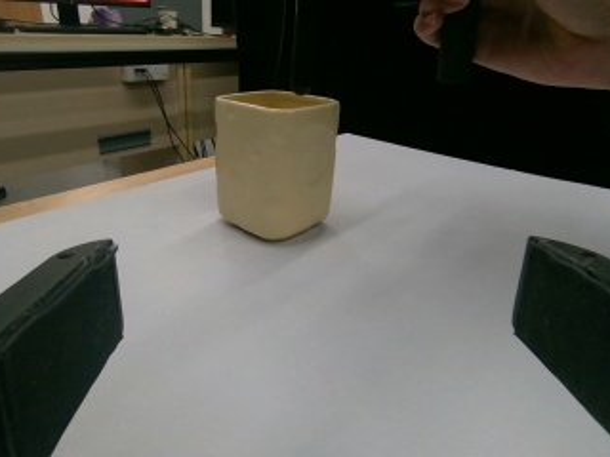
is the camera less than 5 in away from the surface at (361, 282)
no
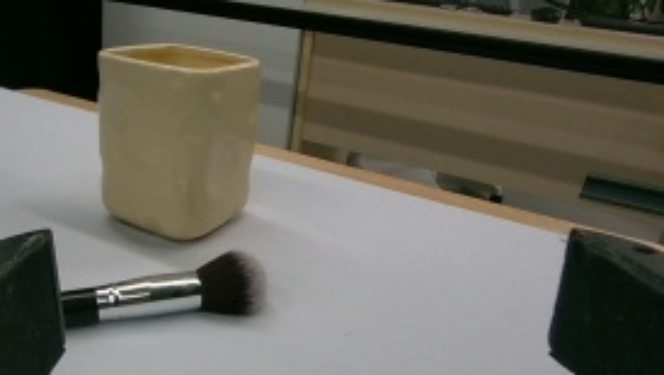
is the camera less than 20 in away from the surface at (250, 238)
yes
